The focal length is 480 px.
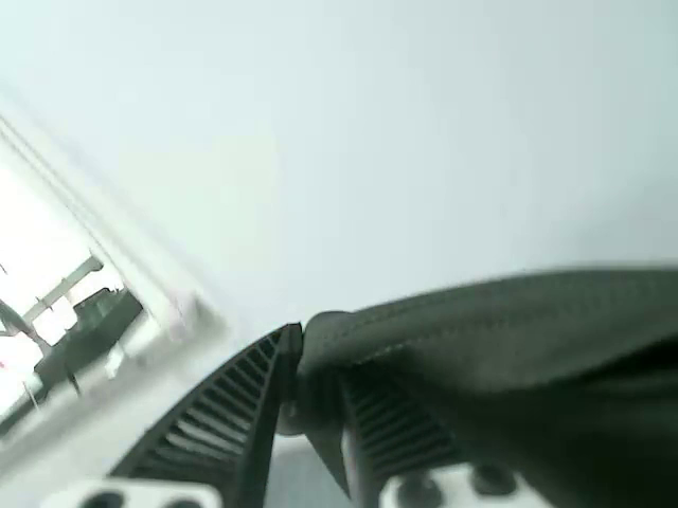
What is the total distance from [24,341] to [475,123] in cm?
74.0

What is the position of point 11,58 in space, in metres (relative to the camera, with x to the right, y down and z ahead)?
(-0.345, -0.208, 0.504)

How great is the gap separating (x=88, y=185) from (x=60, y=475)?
499 mm

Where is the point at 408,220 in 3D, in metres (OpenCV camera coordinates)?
(0.079, -0.038, 0.533)

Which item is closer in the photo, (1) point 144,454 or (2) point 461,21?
(1) point 144,454

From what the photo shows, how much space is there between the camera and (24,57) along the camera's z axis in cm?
50.2

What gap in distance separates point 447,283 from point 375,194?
0.138m

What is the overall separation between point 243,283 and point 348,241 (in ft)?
0.459

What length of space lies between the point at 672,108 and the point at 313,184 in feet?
1.189

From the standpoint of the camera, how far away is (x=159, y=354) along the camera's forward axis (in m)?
0.631

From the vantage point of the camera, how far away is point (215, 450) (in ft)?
0.280

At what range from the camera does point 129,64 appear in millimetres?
504

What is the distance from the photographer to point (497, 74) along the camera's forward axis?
1.570 ft

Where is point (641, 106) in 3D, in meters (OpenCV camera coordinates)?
(0.294, -0.144, 0.464)

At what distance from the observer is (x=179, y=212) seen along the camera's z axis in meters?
0.557

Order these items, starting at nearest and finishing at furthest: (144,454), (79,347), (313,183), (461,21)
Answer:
1. (144,454)
2. (461,21)
3. (313,183)
4. (79,347)

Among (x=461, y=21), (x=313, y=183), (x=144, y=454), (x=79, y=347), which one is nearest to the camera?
(x=144, y=454)

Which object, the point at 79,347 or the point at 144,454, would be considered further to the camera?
the point at 79,347

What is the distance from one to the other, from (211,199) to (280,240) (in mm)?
91

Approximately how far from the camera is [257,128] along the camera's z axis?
0.520m

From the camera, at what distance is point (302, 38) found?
48.5cm

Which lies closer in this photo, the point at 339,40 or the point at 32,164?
the point at 339,40

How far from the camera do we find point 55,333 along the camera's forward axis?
29.68 inches
